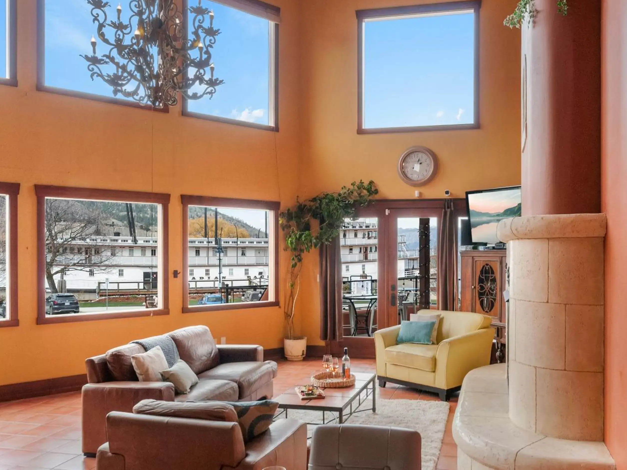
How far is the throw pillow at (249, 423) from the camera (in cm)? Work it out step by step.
Opposite edges: (225, 402), (278, 402)
Physical size ≈ 29.4 cm
Size in pixels = 278 - 225 = 53 px
Focal length ≈ 530 px
Distance from the camera = focal length * physical size / size in pixels = 530 * 29.4 / 53 = 294.0 cm
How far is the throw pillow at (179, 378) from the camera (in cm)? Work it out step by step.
Opposite edges: (164, 369), (187, 393)
Physical size ≈ 27.6 cm
Size in pixels = sqrt((187 - 164)^2 + (393 - 369)^2) = 33 px
Distance from the camera = focal length * physical size / size in pixels = 530 * 27.6 / 33 = 443.3 cm
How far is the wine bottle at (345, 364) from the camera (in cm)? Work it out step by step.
Opposite edges: (345, 347), (345, 378)
Physical size ≈ 30.0 cm
Size in pixels = 378 - 347 = 31 px
Distance from the camera = focal length * physical size / size in pixels = 530 * 30.0 / 31 = 512.9 cm
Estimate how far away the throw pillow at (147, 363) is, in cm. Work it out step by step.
Opposite edges: (149, 349), (161, 381)
Physical size ≈ 27.3 cm
Size in pixels = sqrt((161 - 149)^2 + (381 - 349)^2) = 34 px
Distance from the camera = focal length * physical size / size in pixels = 530 * 27.3 / 34 = 425.6 cm
